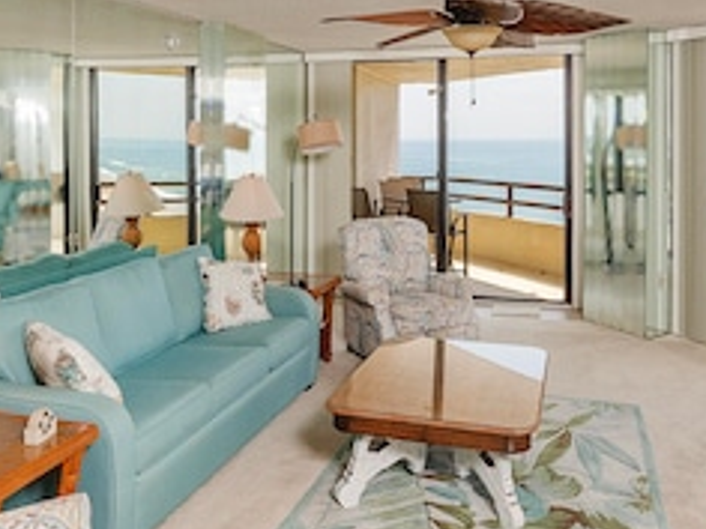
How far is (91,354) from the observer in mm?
3289

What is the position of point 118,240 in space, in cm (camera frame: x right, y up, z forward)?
(-142, 20, 467)

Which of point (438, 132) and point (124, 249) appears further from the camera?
point (438, 132)

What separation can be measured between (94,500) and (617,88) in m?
4.76

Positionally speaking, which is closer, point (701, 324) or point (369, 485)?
point (369, 485)

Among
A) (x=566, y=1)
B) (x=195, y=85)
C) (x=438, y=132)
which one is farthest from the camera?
(x=438, y=132)

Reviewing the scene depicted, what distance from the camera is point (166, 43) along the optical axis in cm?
490

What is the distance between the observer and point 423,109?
22.5 feet

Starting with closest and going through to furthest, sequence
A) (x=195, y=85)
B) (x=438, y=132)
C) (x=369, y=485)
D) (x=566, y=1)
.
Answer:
(x=369, y=485), (x=566, y=1), (x=195, y=85), (x=438, y=132)

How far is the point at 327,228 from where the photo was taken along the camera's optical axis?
24.3 ft

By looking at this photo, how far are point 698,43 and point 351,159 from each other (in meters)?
3.36

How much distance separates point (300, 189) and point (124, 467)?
4.39m

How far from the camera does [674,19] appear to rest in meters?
5.01

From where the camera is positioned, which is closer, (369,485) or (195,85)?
(369,485)

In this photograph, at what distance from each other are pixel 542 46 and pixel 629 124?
1.02 m

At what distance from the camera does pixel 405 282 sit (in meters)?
5.67

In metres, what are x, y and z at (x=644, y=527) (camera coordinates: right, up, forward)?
(1.14, -0.97, 3.11)

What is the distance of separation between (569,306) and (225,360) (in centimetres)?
380

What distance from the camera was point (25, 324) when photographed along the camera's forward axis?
3.19m

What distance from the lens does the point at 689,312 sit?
228 inches

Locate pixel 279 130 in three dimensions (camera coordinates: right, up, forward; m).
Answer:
(-0.65, 1.27, 6.66)

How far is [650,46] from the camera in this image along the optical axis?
5.53m

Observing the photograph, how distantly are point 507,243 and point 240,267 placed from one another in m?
4.50
